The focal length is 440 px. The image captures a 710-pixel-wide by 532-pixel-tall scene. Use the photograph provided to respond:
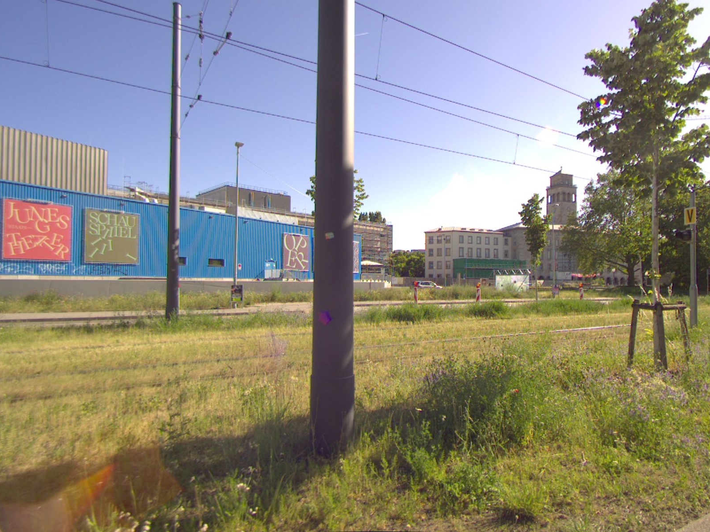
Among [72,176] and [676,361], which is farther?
[72,176]

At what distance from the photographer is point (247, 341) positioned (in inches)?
377

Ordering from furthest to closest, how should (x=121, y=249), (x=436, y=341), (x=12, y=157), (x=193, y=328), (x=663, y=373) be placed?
(x=12, y=157) > (x=121, y=249) > (x=193, y=328) > (x=436, y=341) > (x=663, y=373)

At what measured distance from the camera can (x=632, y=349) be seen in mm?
6979

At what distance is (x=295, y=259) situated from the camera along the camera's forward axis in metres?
56.3

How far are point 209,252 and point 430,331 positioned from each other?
39240mm

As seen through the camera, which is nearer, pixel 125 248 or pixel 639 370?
pixel 639 370

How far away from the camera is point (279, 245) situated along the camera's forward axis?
179 ft

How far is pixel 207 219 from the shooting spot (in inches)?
1841

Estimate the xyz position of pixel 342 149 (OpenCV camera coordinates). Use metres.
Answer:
(-0.10, -0.92, 3.63)

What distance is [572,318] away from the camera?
14.9m

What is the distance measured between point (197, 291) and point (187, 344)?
64.7 feet

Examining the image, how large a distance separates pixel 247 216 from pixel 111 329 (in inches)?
1559

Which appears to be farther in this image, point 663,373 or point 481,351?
point 481,351

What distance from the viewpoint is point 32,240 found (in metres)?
35.0

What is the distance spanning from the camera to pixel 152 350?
8375 mm

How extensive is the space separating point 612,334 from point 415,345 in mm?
5521

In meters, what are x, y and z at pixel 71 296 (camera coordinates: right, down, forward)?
(-14.22, 1.49, 22.87)

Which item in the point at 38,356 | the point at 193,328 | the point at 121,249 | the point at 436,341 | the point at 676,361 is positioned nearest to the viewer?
the point at 676,361

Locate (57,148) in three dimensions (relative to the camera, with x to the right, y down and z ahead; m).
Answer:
(-34.91, -13.26, 53.72)

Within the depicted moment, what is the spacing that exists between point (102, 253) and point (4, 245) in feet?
21.5

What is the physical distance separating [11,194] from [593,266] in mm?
79040

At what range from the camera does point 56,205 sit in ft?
119
